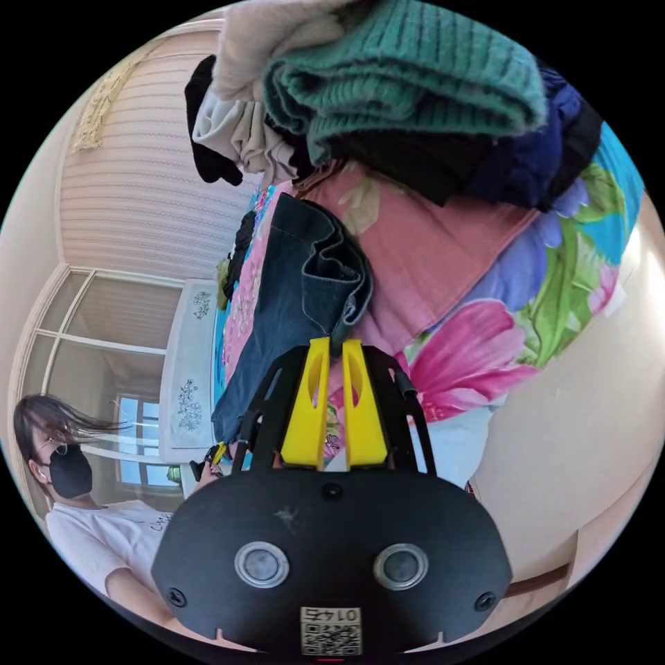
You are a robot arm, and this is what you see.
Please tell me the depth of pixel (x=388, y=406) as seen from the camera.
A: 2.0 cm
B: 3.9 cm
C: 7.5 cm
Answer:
C: 7.5 cm
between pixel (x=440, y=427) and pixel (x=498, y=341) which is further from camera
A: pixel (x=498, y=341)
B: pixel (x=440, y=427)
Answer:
B: pixel (x=440, y=427)
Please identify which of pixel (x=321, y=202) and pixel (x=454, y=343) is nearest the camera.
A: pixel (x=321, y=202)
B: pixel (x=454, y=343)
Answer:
B: pixel (x=454, y=343)
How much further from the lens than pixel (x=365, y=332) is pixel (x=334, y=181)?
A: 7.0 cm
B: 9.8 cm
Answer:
A: 7.0 cm
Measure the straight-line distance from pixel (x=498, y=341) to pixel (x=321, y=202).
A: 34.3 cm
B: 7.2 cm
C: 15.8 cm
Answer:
A: 34.3 cm
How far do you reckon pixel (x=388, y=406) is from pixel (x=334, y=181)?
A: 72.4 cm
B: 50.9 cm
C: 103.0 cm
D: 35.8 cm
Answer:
D: 35.8 cm
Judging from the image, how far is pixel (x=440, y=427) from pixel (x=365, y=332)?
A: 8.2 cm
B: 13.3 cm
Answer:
B: 13.3 cm
